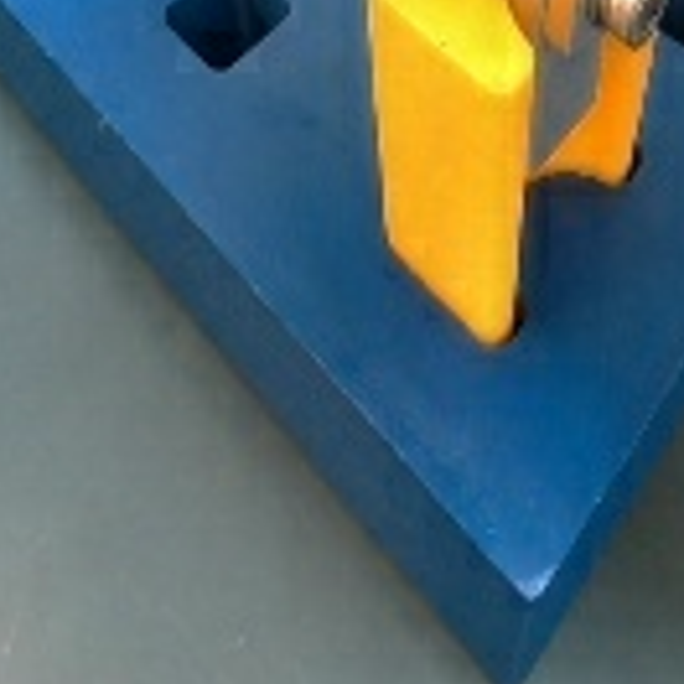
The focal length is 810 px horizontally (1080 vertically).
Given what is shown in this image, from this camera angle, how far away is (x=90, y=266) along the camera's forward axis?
22.7cm

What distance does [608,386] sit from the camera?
0.142 metres

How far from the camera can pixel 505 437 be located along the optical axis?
14.0cm

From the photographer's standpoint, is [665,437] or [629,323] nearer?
[629,323]

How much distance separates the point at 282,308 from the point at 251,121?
0.037m

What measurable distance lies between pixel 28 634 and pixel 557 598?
114mm

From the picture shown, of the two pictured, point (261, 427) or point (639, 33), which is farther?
point (261, 427)

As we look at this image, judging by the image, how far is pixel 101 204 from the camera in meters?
0.234

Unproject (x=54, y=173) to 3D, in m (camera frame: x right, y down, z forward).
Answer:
(-0.081, -0.037, 0.241)

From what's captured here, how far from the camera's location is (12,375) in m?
0.215

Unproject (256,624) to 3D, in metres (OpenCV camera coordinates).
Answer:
(-0.018, 0.045, 0.183)

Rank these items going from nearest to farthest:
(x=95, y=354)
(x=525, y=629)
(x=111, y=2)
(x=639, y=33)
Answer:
1. (x=639, y=33)
2. (x=525, y=629)
3. (x=111, y=2)
4. (x=95, y=354)

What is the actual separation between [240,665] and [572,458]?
0.082m

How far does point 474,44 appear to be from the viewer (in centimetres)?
11.2

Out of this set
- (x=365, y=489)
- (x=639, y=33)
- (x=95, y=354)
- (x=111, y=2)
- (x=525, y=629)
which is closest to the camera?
(x=639, y=33)

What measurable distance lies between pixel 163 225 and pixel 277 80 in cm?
3.6

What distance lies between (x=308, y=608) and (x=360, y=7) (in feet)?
0.336

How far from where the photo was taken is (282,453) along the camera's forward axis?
0.199m

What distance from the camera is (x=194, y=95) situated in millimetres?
179

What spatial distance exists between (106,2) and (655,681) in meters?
0.168

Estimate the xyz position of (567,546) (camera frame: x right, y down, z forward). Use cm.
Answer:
(3.7, 2.5, 13.1)

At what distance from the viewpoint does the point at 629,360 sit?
143 mm

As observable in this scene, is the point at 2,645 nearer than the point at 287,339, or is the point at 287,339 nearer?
the point at 287,339
